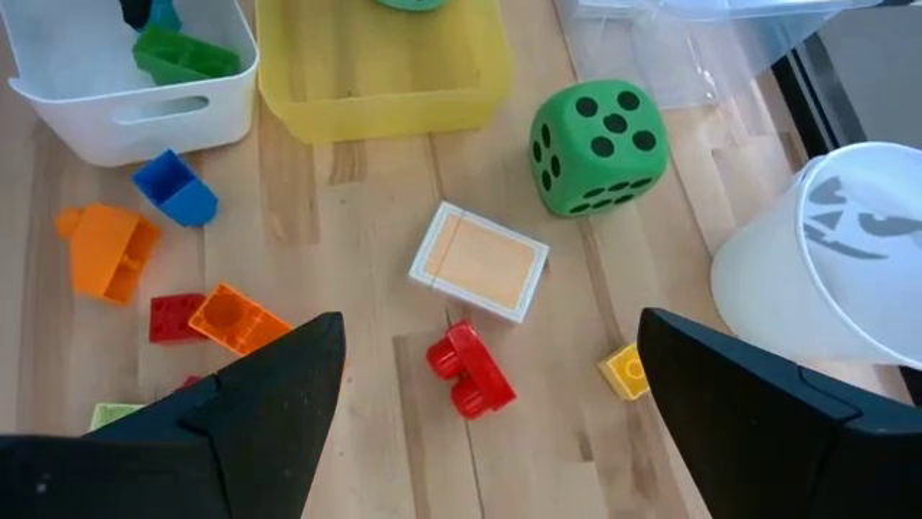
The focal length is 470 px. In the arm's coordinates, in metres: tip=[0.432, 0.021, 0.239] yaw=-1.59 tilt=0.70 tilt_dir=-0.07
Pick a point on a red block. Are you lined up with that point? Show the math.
Red block: at (458, 358)
Going straight down, the gripper lands at: (460, 393)
Gap right in the picture ≈ -0.001 m
Gap up in the picture ≈ 0.023 m
Picture right, in the arm's axes = (cos(yaw), sin(yaw)) = (cos(-1.59), sin(-1.59)) = (-0.019, -1.000)
Picture up, in the arm's axes = (-sin(yaw), cos(yaw)) = (1.000, -0.019)
Move = gap right × picture right + gap up × picture up = -0.001 × (-0.019, -1.000) + 0.023 × (1.000, -0.019) = (0.023, 0.001) m
Target = tip + move = (0.432, 0.021) + (0.023, 0.001) = (0.455, 0.022) m
Distance to move = √(0.023² + 0.001²) = 0.023 m
Lined up (within 0.02 m)? 0.023 ≥ 0.02, so no
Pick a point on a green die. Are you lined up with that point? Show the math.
Green die: at (600, 144)
Going straight down, the gripper lands at: (460, 393)
Gap right in the picture ≈ 0.093 m
Gap up in the picture ≈ 0.162 m
Picture right, in the arm's axes = (cos(yaw), sin(yaw)) = (cos(-1.59), sin(-1.59)) = (-0.019, -1.000)
Picture up, in the arm's axes = (-sin(yaw), cos(yaw)) = (1.000, -0.019)
Move = gap right × picture right + gap up × picture up = 0.093 × (-0.019, -1.000) + 0.162 × (1.000, -0.019) = (0.160, -0.096) m
Target = tip + move = (0.432, 0.021) + (0.160, -0.096) = (0.592, -0.075) m
Distance to move = √(0.160² + (-0.096)²) = 0.187 m
Lined up (within 0.02 m)? 0.187 ≥ 0.02, so no
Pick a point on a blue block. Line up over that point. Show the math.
Blue block: at (167, 182)
Going straight down, the gripper lands at: (460, 393)
Gap right in the picture ≈ -0.205 m
Gap up in the picture ≈ 0.136 m
Picture right, in the arm's axes = (cos(yaw), sin(yaw)) = (cos(-1.59), sin(-1.59)) = (-0.019, -1.000)
Picture up, in the arm's axes = (-sin(yaw), cos(yaw)) = (1.000, -0.019)
Move = gap right × picture right + gap up × picture up = -0.205 × (-0.019, -1.000) + 0.136 × (1.000, -0.019) = (0.140, 0.202) m
Target = tip + move = (0.432, 0.021) + (0.140, 0.202) = (0.572, 0.223) m
Distance to move = √(0.140² + 0.202²) = 0.246 m
Lined up before moving (within 0.02 m)? 0.246 ≥ 0.02, so no
